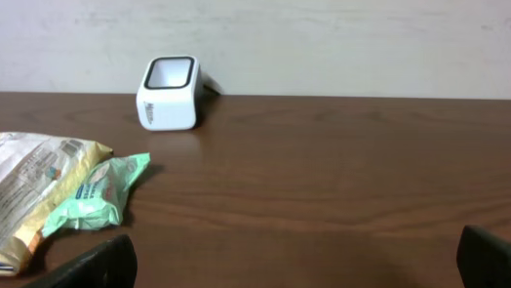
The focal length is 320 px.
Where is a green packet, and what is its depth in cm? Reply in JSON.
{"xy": [91, 210], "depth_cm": 30.4}
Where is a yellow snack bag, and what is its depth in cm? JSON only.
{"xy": [36, 166], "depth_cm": 32.9}
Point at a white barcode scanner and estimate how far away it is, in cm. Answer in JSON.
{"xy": [171, 88], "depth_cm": 47.9}
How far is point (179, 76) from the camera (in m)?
0.502
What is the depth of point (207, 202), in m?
0.356
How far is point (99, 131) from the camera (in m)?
0.503
